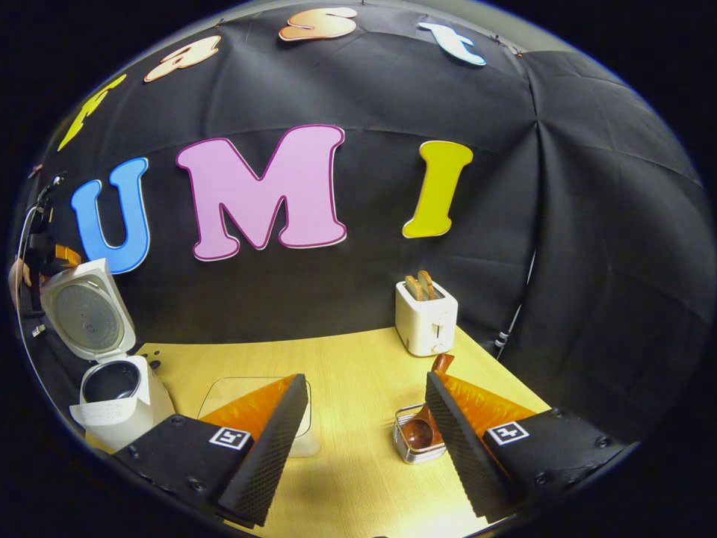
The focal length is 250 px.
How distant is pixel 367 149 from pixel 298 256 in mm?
322

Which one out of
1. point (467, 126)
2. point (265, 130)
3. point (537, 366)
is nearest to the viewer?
point (265, 130)

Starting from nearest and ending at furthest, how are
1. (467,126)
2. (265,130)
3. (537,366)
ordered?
1. (265,130)
2. (467,126)
3. (537,366)

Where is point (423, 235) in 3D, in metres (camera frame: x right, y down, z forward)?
(0.173, -0.102, 0.619)

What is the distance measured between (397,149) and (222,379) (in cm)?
67.3

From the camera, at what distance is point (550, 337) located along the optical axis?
0.536m

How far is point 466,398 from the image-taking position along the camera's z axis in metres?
0.098

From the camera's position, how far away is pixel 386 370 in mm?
544

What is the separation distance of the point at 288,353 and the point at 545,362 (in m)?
0.805

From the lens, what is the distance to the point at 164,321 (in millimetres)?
534

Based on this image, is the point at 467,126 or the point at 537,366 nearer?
the point at 467,126

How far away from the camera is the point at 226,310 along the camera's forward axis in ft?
1.878

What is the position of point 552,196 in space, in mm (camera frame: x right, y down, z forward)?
(603, -265, 531)

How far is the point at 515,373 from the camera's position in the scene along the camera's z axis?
2.081 ft

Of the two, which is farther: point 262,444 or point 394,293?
point 394,293

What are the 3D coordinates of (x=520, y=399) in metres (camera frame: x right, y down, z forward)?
(0.355, 0.318, 0.358)

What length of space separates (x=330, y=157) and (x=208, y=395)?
586 millimetres

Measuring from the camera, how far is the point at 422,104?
446 mm

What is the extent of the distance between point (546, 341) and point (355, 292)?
0.632 metres

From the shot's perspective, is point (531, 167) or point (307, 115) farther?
point (531, 167)

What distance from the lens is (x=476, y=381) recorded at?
1.477 ft

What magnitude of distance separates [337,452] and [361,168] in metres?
0.644

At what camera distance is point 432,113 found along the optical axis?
462 millimetres
